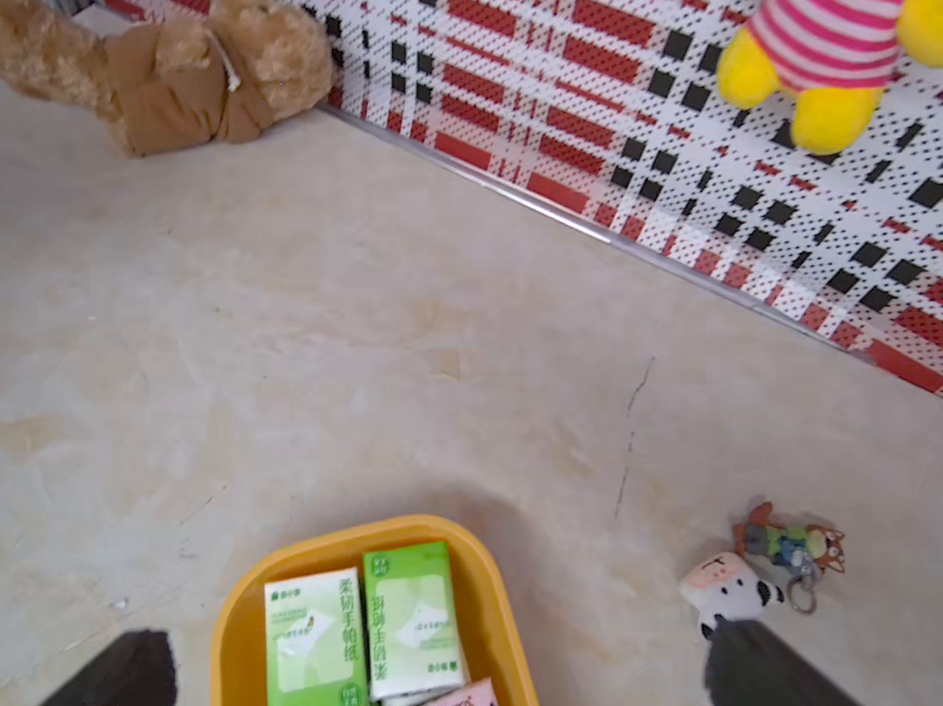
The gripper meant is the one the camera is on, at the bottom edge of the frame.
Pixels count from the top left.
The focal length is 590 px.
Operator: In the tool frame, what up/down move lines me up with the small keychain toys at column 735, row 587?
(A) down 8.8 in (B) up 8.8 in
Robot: A
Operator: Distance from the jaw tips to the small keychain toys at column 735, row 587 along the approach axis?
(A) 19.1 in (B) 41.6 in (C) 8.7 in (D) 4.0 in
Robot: C
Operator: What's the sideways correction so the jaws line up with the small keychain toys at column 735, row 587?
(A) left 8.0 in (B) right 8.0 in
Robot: B
